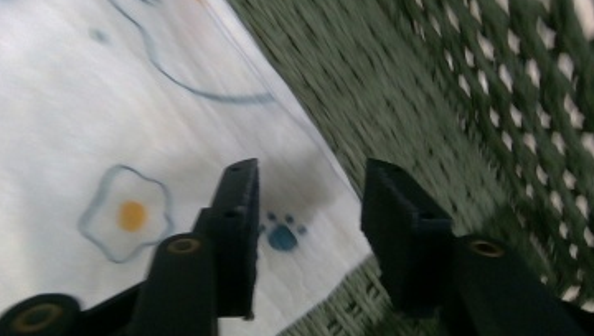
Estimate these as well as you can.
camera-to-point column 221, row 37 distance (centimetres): 11.4
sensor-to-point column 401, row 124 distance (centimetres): 15.1
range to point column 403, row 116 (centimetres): 15.1
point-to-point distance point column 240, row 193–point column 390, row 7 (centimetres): 10.3
